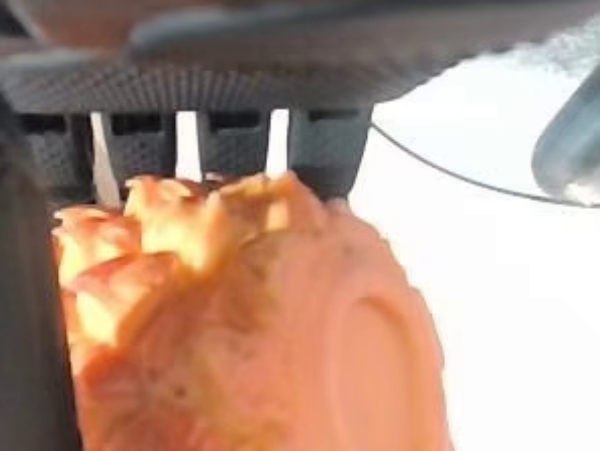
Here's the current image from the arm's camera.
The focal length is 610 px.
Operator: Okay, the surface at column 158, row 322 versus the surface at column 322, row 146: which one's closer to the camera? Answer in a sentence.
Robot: Between the surface at column 322, row 146 and the surface at column 158, row 322, the nearer to the camera turns out to be the surface at column 158, row 322.
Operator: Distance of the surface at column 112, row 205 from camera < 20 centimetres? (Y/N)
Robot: Y
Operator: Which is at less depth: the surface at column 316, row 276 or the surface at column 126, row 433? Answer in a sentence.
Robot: In the comparison between the surface at column 316, row 276 and the surface at column 126, row 433, the closer to the camera is the surface at column 126, row 433.
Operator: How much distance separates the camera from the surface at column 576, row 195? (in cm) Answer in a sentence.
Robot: Along the camera's viewing axis, the surface at column 576, row 195 is 36.1 centimetres out.
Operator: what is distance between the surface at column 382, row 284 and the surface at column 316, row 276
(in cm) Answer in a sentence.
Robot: The segment joining the surface at column 382, row 284 and the surface at column 316, row 276 has a length of 1.4 centimetres.
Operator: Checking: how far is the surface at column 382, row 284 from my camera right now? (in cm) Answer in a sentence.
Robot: In camera coordinates, the surface at column 382, row 284 has a depth of 10.9 centimetres.
